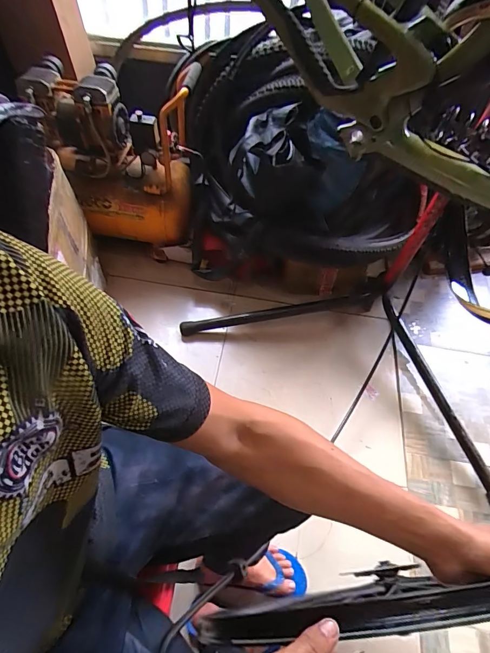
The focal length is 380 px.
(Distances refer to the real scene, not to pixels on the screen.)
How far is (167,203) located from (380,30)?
81.9 centimetres

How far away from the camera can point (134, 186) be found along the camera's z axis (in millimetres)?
1234

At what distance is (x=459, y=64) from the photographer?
549 mm

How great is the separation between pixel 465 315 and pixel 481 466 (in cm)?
57.0

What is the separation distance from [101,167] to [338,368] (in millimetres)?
1015

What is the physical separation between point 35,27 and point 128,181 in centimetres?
53.7

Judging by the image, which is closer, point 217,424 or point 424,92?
point 217,424

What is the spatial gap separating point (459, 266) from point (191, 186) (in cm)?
86.8

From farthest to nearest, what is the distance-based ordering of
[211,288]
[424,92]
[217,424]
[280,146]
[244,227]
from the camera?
[211,288] → [244,227] → [280,146] → [424,92] → [217,424]

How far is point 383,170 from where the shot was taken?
116.6 centimetres

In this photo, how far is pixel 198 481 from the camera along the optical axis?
1.759 ft

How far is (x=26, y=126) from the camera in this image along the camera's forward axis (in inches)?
25.32

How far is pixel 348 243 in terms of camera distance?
3.886 feet

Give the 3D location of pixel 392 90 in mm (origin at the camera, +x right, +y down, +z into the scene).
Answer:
(234, -375, 605)

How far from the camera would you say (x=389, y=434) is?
1.168 m

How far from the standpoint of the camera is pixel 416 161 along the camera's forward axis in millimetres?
675

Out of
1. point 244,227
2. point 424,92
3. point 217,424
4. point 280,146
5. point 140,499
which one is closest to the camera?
point 217,424

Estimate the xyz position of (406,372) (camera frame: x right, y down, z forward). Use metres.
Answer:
(0.538, 0.152, 1.271)

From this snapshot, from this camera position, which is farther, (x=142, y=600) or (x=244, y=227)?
(x=244, y=227)

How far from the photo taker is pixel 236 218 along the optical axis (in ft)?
3.987

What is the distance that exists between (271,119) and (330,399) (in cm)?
86.3

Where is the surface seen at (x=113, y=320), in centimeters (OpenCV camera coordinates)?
(-10.0, -0.5, 29.1)
